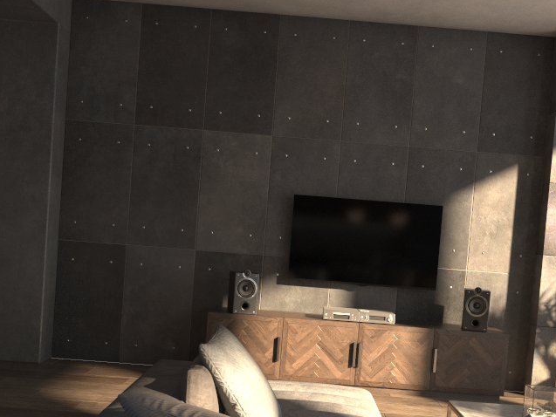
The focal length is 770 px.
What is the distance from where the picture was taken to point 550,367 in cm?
631

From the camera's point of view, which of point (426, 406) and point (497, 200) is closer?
point (426, 406)

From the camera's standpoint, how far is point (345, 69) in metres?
6.65

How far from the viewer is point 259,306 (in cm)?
659

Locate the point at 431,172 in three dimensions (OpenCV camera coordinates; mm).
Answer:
(1315, -308, 6593)

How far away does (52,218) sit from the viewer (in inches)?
255

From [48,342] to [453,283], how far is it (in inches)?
137

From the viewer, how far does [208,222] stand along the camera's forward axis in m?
6.63

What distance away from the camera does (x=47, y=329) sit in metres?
6.49

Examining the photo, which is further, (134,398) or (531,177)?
(531,177)

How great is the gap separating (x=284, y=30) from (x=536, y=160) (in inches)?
95.1

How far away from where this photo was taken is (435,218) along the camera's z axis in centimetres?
650

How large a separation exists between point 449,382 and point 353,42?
2949 mm

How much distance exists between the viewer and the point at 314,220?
21.4 feet

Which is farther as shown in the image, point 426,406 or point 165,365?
point 426,406

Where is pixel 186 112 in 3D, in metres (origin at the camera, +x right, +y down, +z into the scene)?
(-0.77, -0.81, 6.67)

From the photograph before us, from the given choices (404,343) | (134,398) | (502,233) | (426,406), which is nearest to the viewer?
(134,398)

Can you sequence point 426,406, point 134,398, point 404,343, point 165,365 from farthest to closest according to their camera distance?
point 404,343, point 426,406, point 165,365, point 134,398

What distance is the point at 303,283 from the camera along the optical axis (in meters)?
6.59

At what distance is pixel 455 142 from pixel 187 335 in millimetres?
2829

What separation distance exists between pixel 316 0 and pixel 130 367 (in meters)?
3.34

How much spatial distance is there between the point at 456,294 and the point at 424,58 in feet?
6.65

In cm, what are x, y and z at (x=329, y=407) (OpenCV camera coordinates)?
(25, 97, 369)
